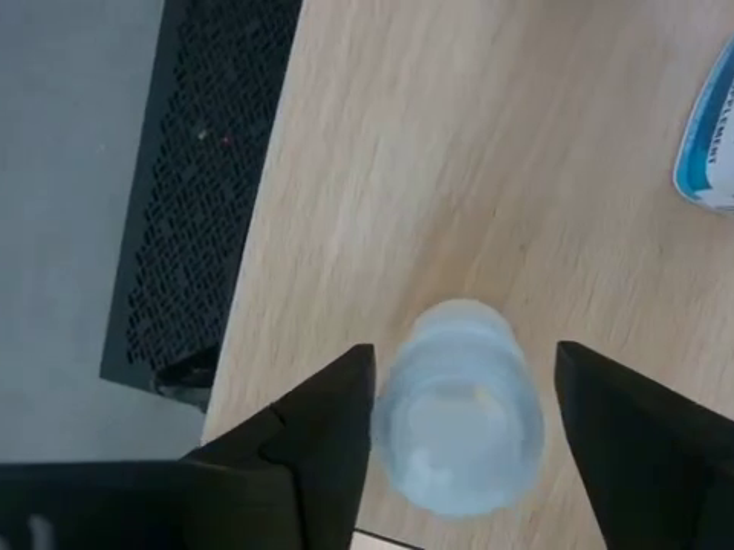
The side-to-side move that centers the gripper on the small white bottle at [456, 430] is 3 millimeters left.
